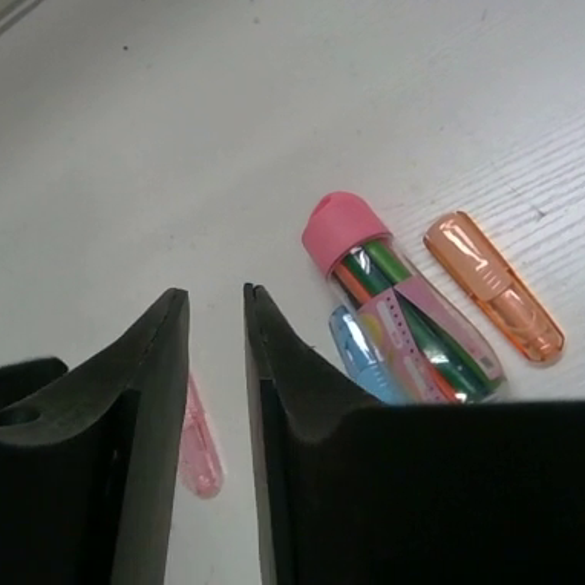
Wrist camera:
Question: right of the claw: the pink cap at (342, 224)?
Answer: yes

